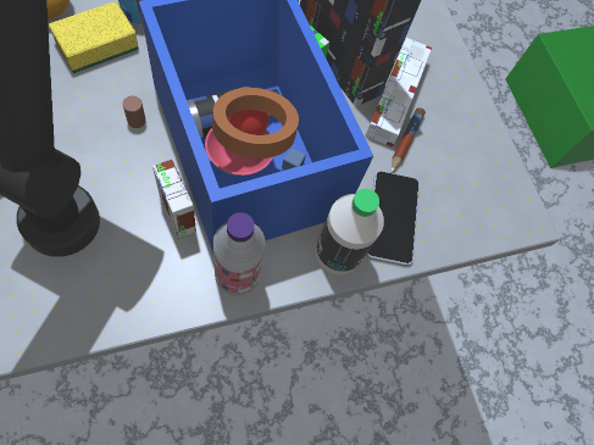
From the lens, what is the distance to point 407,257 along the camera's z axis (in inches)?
30.46

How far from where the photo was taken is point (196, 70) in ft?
2.732

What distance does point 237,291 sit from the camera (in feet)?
2.333

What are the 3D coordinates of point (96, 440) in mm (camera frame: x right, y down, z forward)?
(-540, 590, 1446)

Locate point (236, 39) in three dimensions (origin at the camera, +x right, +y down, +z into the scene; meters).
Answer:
(-0.090, -0.270, 0.805)

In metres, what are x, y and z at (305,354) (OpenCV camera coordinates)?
(0.026, 0.395, 1.611)

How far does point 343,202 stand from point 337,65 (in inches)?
12.32

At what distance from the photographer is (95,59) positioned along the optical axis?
841mm

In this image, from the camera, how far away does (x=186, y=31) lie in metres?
0.753

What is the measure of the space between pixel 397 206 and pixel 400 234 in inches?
1.78

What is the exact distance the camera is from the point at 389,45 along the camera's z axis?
771mm

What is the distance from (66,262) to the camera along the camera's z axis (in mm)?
718

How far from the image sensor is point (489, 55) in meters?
2.197

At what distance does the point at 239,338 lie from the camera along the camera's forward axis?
1607mm
